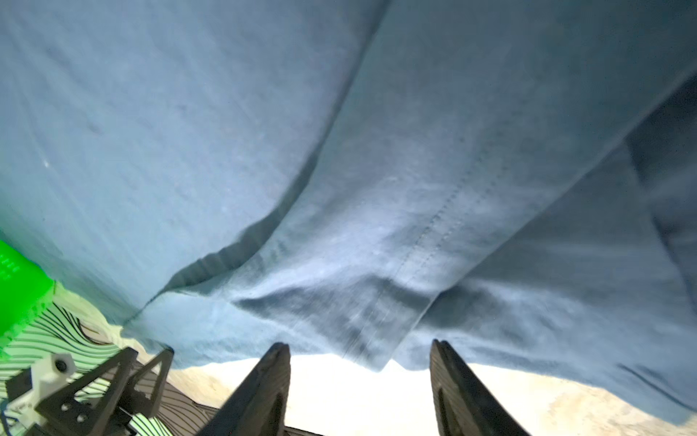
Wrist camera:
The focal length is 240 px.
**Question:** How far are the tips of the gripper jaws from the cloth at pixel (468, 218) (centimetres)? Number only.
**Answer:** 6.4

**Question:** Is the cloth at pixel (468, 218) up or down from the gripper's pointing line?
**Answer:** up

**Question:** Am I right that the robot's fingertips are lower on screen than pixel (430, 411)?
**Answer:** no

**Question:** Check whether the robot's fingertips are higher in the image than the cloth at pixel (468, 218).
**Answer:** no

